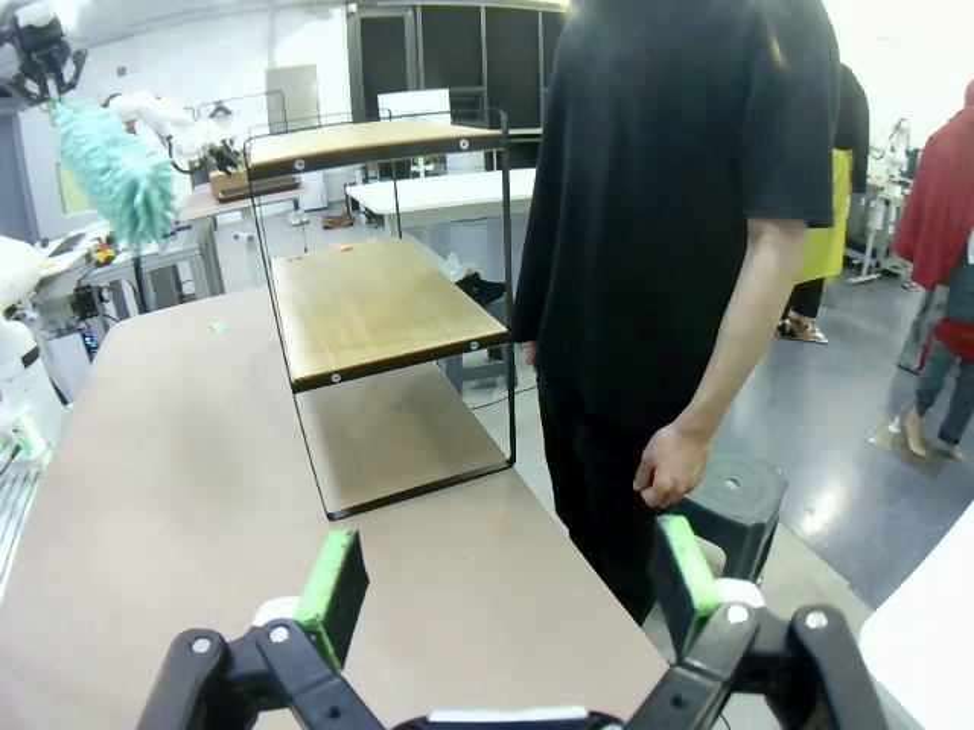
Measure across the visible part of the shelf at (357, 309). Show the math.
Real span ≈ 19.8 cm
Edge pixels: (282, 326), (457, 287)
Apparent span = √((457 - 282)² + (326 - 287)²) = 179 px
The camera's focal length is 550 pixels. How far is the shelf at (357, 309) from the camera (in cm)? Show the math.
Distance from the camera = focal length · real span / apparent span = 550 · 19.8 / 179 = 60.8 cm
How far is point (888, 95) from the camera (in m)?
3.604
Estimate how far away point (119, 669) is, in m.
0.345
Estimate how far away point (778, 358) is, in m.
2.515
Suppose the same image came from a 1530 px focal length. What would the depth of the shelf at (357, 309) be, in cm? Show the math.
Distance from the camera = focal length · real span / apparent span = 1530 · 19.8 / 179 = 169.2 cm
